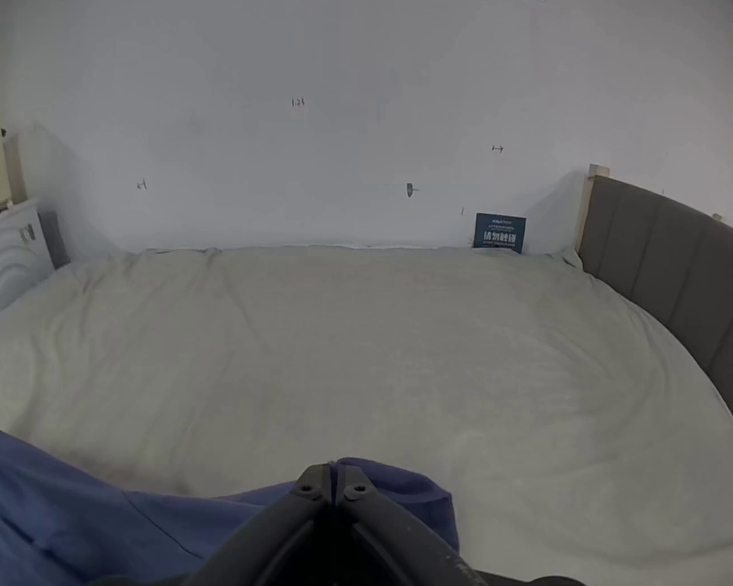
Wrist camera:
Is the spot at (241,411) nearer to the point the photo was taken from than the spot at (570,549)? (yes/no)
=> no
In the actual world, the spot at (369,188) is how far from the spot at (241,411)? Use cm. Just the number.
=> 79.7
i need the depth for the spot at (571,327)
Use cm. Just the number.
=> 56.2
Which one's nearer, the spot at (224,78) or the spot at (319,383)?
=> spot at (319,383)
Can you tell if the spot at (369,188) is more than 50 centimetres away from the camera? (yes/no)
=> yes
